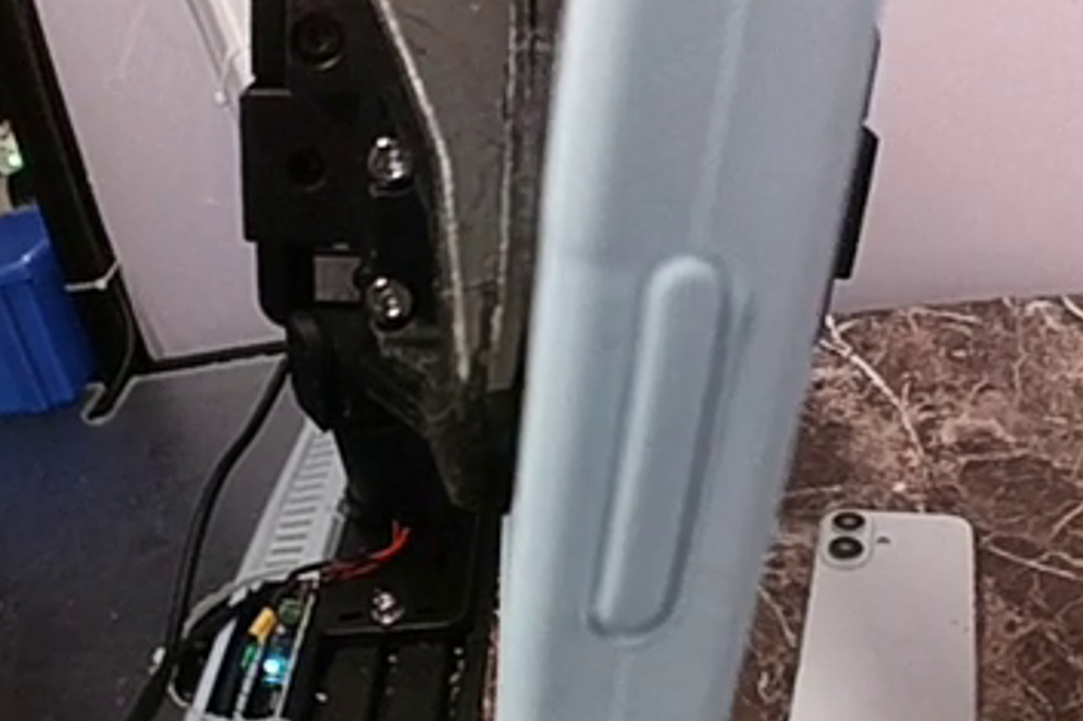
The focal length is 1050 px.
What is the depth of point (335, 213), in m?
0.160
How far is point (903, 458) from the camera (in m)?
0.509
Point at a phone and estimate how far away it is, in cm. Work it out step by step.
Location: (888, 673)
Endpoints: (804, 637), (976, 648)
Span in pixels = sqrt((976 - 804)^2 + (648 - 637)^2) = 172 px
Physical span: about 6.9 cm
Distance from the camera = focal length * physical span / span in pixels = 1050 * 6.9 / 172 = 42.1 cm
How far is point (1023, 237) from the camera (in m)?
0.659
